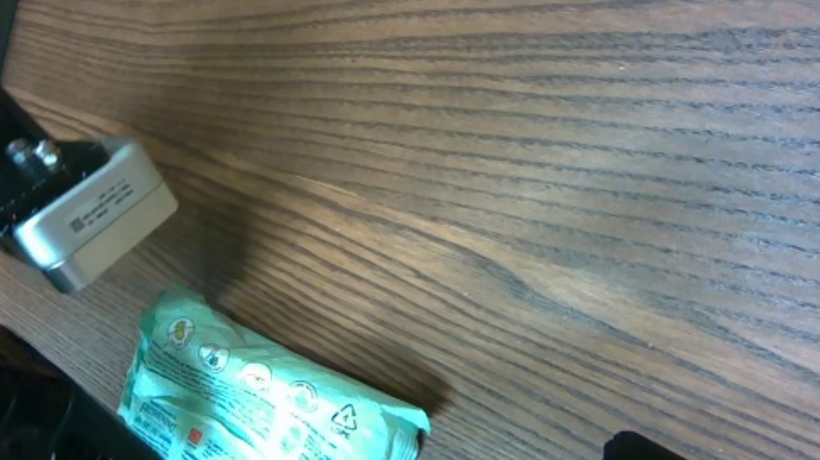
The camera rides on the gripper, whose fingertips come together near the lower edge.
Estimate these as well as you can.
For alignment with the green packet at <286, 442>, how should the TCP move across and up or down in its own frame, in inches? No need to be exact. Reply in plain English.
To line the gripper up with the green packet at <286, 442> in its own frame, it should move 1 inch to the left and 3 inches down.
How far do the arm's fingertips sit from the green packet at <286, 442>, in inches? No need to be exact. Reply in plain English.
The distance separating the green packet at <286, 442> from the fingertips is 4 inches.
